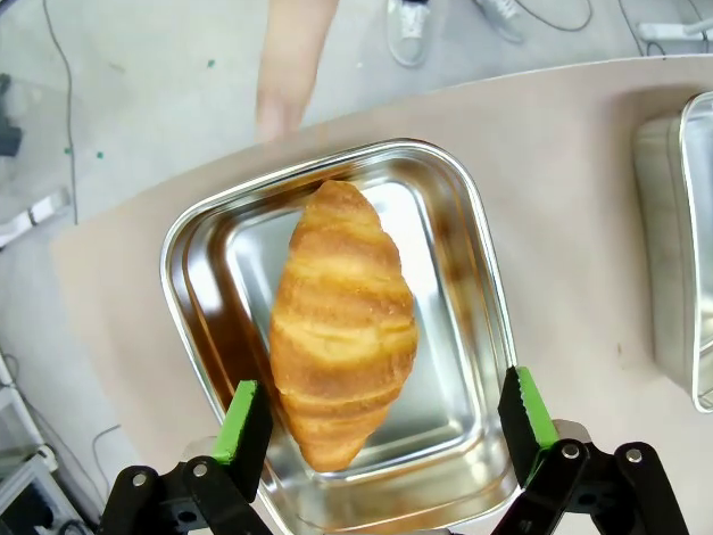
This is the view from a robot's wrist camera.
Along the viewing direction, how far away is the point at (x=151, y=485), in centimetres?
The camera sees the point at (x=151, y=485) at a depth of 8.3 cm.
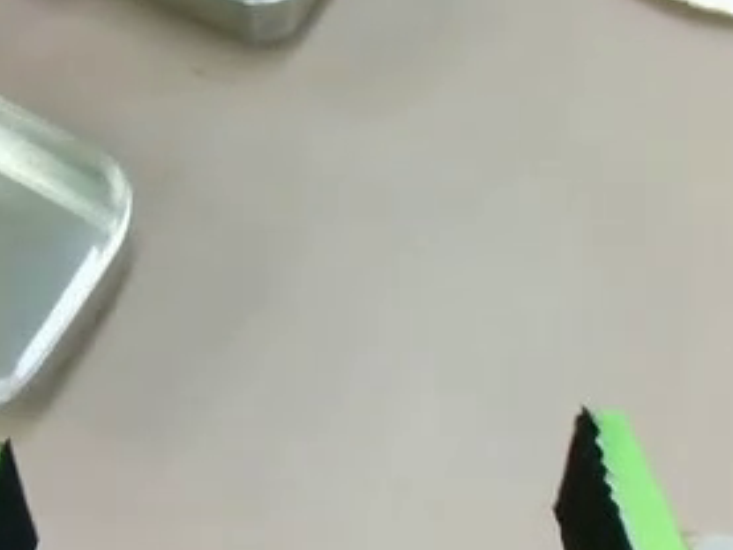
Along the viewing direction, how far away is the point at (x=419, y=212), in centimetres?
The camera sees the point at (x=419, y=212) at a depth of 49.2 cm.
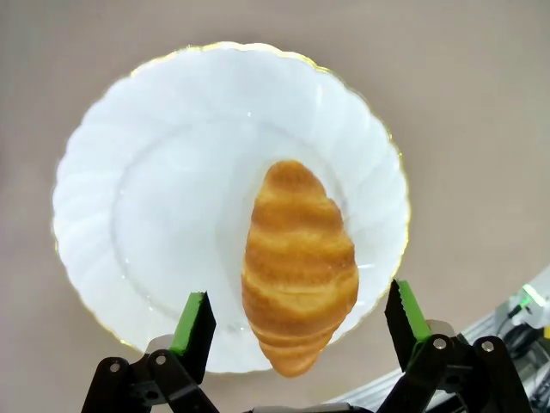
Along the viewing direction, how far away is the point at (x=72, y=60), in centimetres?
The camera sees the point at (x=72, y=60) at a depth of 13.7 cm.
